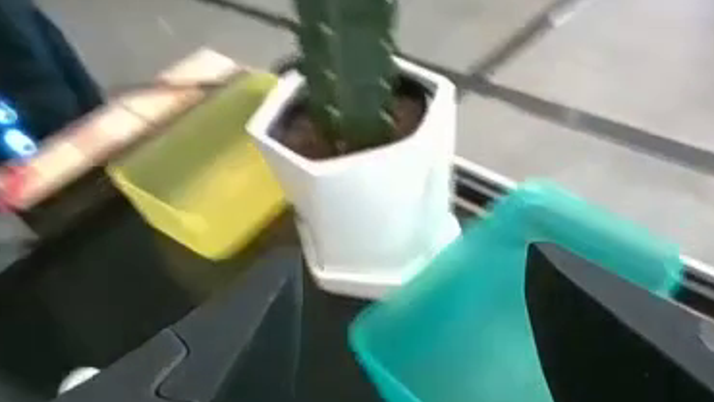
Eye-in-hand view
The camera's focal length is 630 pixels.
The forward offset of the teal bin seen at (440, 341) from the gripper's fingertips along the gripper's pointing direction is 10.7 inches.
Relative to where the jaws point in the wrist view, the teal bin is 8.2 inches down.
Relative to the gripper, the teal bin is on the right.
